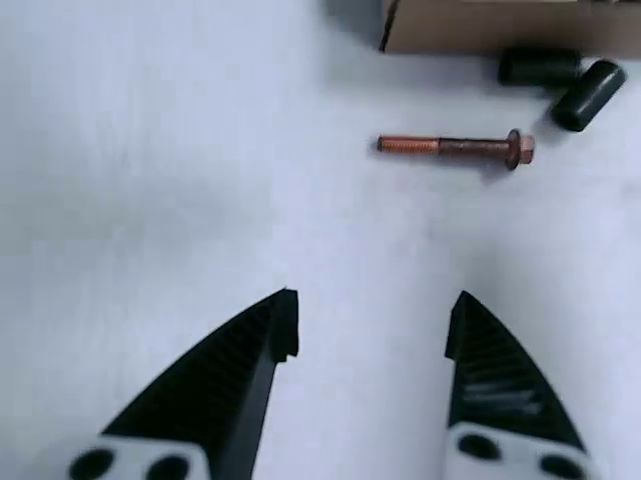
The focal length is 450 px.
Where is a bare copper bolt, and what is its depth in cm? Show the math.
Position in the image: (456, 147)
Edge pixels: (407, 154), (534, 148)
Span in the image = √((534 − 407)² + (154 − 148)²) = 127 px
Real span ≈ 6.0 cm
Depth = focal length × real span / span in the image = 450 × 6.0 / 127 = 21.3 cm
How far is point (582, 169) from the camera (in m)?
0.235
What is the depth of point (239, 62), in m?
0.243
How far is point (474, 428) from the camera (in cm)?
7.9
